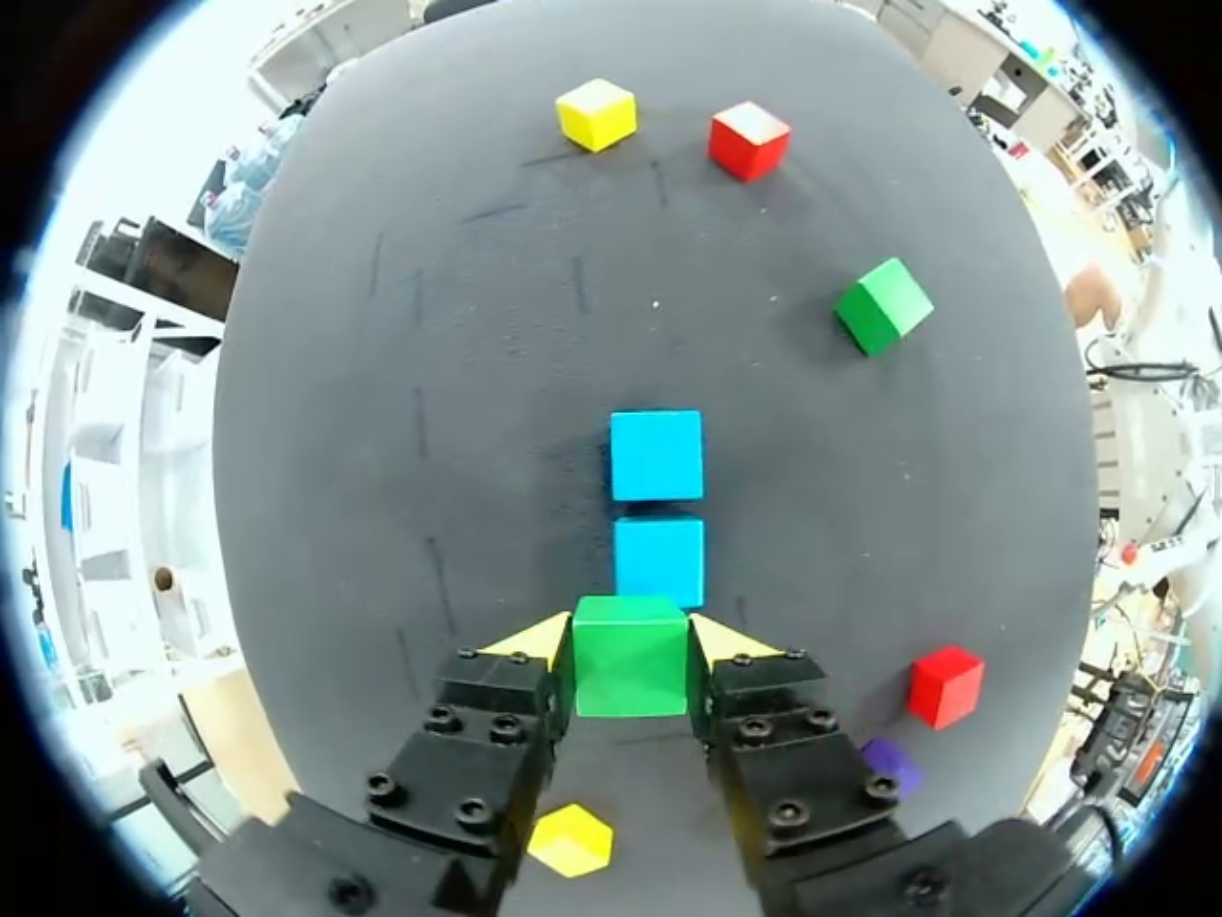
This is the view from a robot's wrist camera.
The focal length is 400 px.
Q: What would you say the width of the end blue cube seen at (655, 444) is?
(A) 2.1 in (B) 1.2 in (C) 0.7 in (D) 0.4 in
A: B
